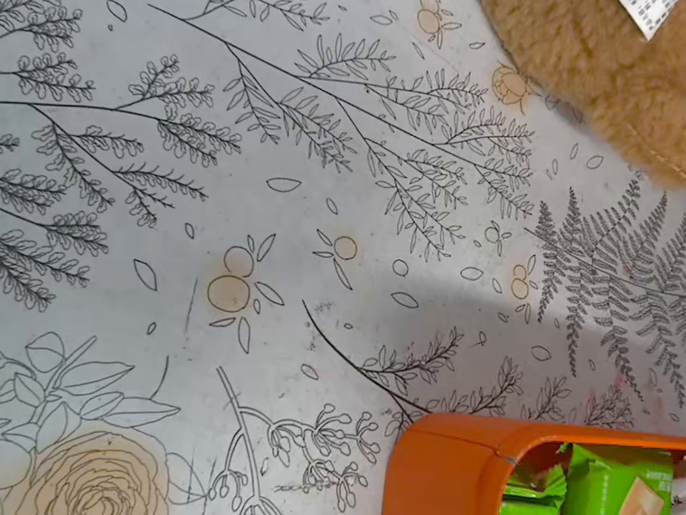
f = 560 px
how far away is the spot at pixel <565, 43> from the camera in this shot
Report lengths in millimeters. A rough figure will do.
199 millimeters
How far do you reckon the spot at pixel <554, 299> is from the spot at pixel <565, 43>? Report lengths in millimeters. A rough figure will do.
99 millimeters
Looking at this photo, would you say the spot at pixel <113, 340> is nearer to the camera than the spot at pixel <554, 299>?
yes
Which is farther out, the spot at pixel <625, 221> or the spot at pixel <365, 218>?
the spot at pixel <625, 221>
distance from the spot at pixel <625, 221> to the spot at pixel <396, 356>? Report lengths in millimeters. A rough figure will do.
139 millimeters
